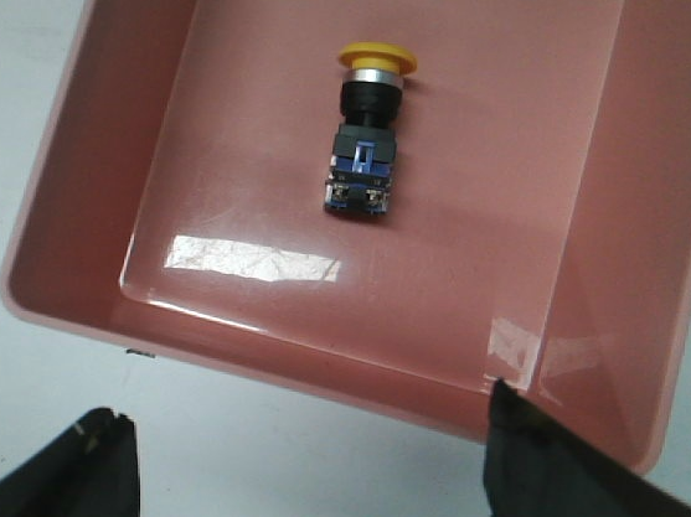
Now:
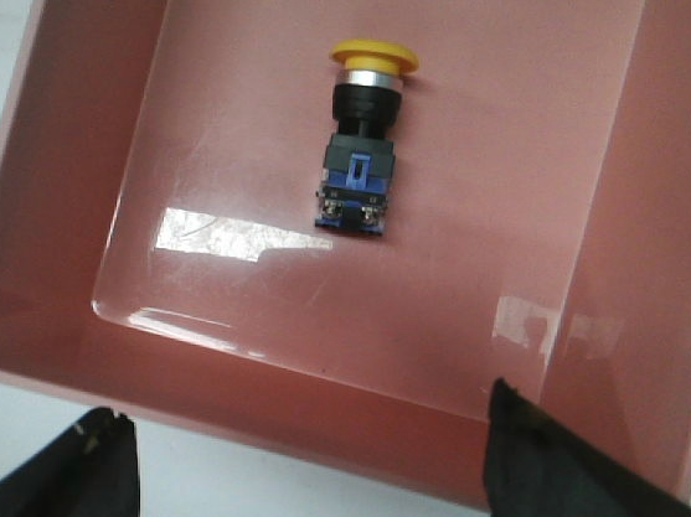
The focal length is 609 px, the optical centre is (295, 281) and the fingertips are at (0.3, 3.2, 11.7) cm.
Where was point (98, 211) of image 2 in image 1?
[128, 198]
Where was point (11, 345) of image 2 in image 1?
[54, 301]
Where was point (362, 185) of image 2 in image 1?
[367, 169]
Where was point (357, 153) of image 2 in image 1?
[363, 140]
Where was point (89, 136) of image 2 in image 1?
[123, 127]
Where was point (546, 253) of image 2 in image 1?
[536, 238]
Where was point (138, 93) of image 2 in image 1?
[165, 94]
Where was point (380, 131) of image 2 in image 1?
[383, 122]
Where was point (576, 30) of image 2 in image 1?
[559, 37]
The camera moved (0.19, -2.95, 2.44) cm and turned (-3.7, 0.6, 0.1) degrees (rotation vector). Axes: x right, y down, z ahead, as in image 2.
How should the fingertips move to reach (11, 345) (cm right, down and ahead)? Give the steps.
Match in image 1: (54, 301)
Lens distortion: small
With the camera's turn undone = (54, 301) rotated by (3.7, -0.6, -0.1) degrees = (47, 262)
Disparity in y = 262 - 345 = -83 px
Pixels from centre = 262 - 281 = -19 px
Depth = (focal length * move down - pixels from centre * move ahead) / disparity = (609 * (-2.95) - (-19) * 2.44) / (-83) = (-1796.55 - (-46.36)) / (-83) = -1750.19 / (-83) = 21.1 cm
Right of the camera = (x - centre x) * depth / focal length = (11 - 295) * 21.1 / 609 = -9.8 cm
Down from the camera = (y - centre y) * depth / focal length = (345 - 281) * 21.1 / 609 = 2.2 cm
From the fingertips = (right, down, depth) - fingertips = (-9.8, 2.2, 21.1) - (0.3, 3.2, 11.7) = (-10.1, -1.0, 9.4) cm
If I closed now, would that point be between the fingertips? no
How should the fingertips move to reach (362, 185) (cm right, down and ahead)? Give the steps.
Match in image 1: (367, 169)
Lens distortion: small
With the camera's turn undone = (367, 169) rotated by (3.7, -0.6, -0.1) degrees = (361, 128)
Disparity in y = 128 - 185 = -57 px
Pixels from centre = 128 - 281 = -153 px
Depth = (focal length * move down - pixels from centre * move ahead) / disparity = (609 * (-2.95) - (-153) * 2.44) / (-57) = (-1796.55 - (-373.32)) / (-57) = -1423.23 / (-57) = 25.0 cm
Right of the camera = (x - centre x) * depth / focal length = (362 - 295) * 25.0 / 609 = 2.8 cm
Down from the camera = (y - centre y) * depth / focal length = (185 - 281) * 25.0 / 609 = -3.9 cm
From the fingertips = (right, down, depth) - fingertips = (2.8, -3.9, 25.0) - (0.3, 3.2, 11.7) = (2.5, -7.1, 13.3) cm
If I closed now, would that point be between the fingertips? no
